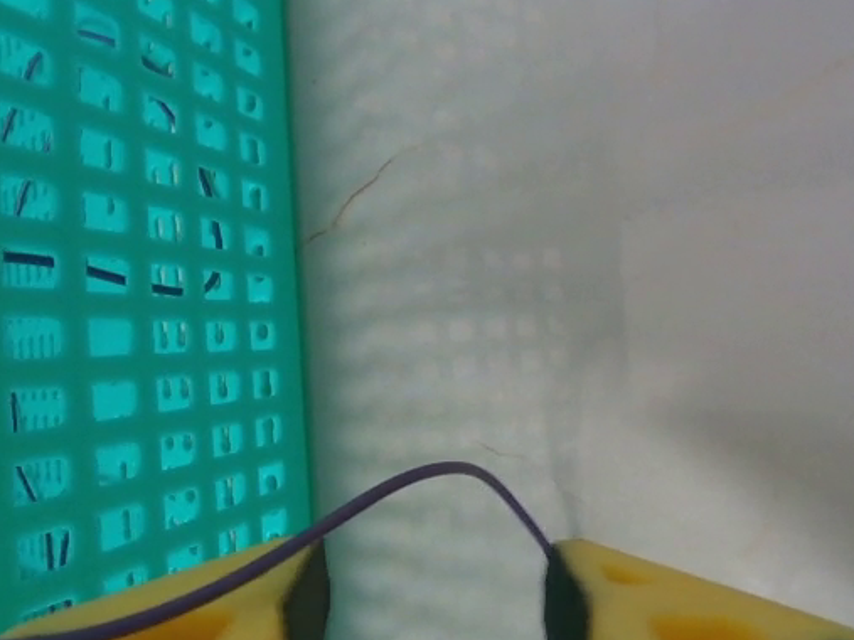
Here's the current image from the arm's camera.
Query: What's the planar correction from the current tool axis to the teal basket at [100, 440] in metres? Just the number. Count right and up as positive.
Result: (-0.053, 0.010)
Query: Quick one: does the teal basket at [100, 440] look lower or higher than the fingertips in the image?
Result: higher
